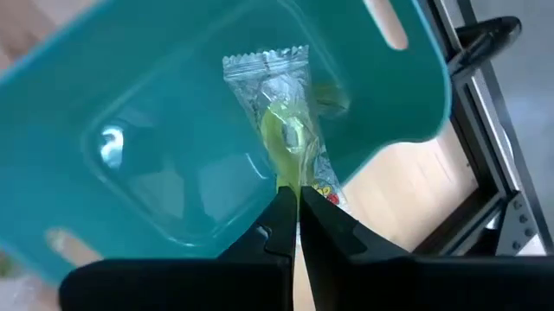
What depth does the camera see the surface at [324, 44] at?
20.1 cm

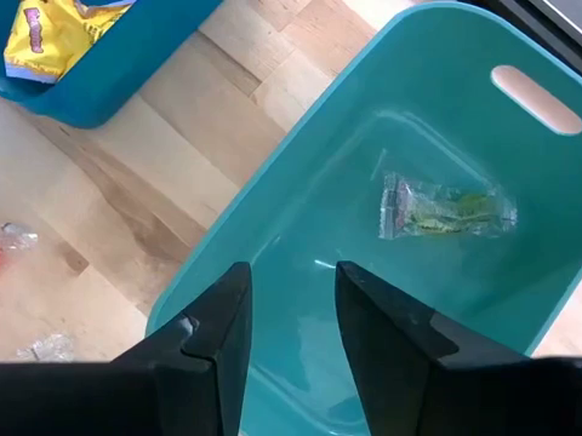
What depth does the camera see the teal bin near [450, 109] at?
21.8 cm

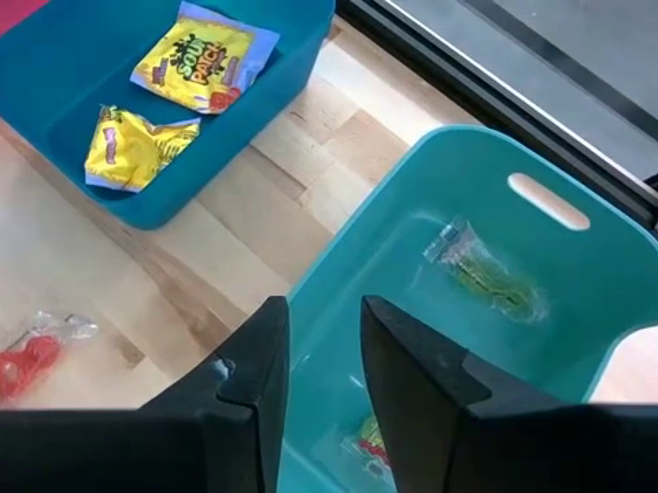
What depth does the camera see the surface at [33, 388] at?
23.6 cm

